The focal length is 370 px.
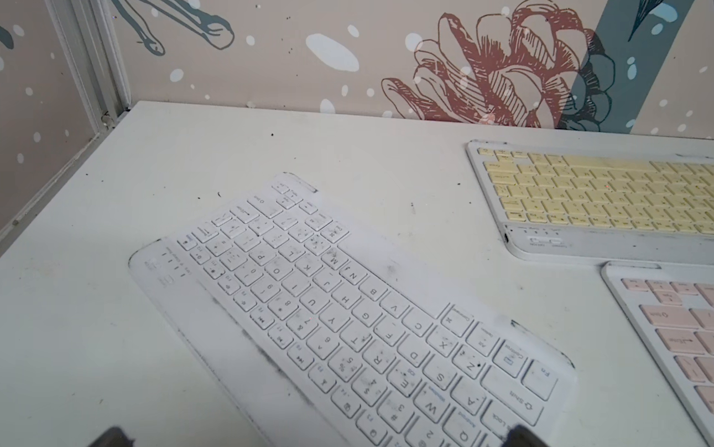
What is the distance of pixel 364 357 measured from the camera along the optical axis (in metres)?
0.21

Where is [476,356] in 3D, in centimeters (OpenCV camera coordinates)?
(6.6, 7.1, 22.1)

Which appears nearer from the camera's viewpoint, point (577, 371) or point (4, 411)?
point (4, 411)

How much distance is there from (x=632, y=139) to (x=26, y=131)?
62.9 centimetres

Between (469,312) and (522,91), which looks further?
(522,91)

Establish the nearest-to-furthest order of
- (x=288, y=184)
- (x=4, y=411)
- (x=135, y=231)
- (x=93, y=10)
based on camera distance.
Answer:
1. (x=4, y=411)
2. (x=135, y=231)
3. (x=288, y=184)
4. (x=93, y=10)

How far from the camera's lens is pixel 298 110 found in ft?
1.50

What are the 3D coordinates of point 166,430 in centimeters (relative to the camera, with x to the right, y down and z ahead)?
(-9.3, 9.4, 16.9)

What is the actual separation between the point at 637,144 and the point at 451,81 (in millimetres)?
200

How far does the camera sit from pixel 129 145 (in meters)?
0.34

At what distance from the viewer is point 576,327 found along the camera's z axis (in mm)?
248

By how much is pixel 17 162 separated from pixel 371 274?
0.36 meters

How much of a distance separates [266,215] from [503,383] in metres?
0.19

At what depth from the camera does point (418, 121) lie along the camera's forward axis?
1.398ft

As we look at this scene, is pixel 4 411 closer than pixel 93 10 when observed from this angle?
Yes

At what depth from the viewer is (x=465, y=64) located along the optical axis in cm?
44.0

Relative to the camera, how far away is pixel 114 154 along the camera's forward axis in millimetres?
323

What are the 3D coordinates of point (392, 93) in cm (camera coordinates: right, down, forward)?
(3.9, -14.3, 45.4)

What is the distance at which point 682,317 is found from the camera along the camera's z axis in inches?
10.11

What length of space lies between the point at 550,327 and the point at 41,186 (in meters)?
0.47

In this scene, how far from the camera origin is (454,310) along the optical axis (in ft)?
0.80

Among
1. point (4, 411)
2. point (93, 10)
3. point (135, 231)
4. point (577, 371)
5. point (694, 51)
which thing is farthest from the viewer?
point (694, 51)

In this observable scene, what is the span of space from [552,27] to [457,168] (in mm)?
192
